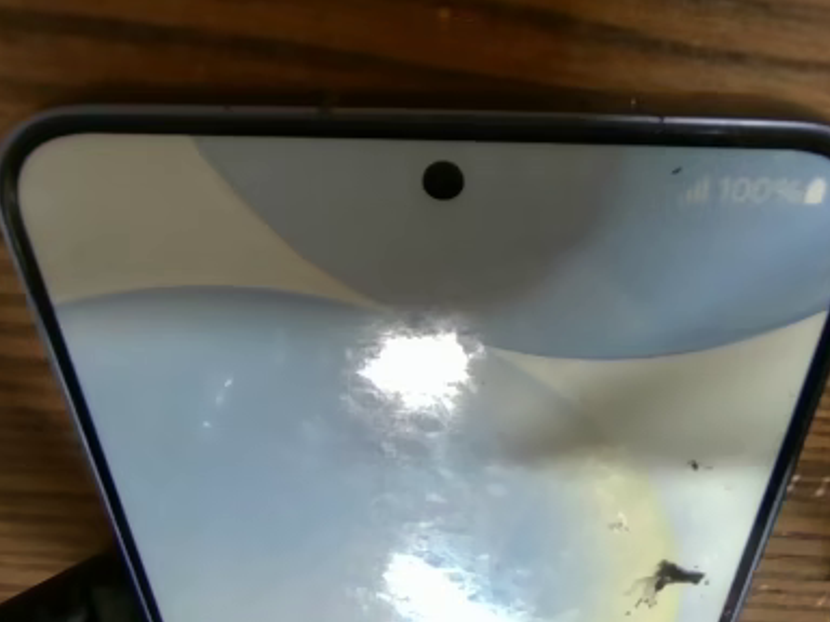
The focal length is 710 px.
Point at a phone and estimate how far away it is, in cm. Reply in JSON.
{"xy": [444, 335], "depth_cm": 6.9}
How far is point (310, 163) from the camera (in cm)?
6.1
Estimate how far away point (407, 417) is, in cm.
7.4
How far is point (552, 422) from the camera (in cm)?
7.5
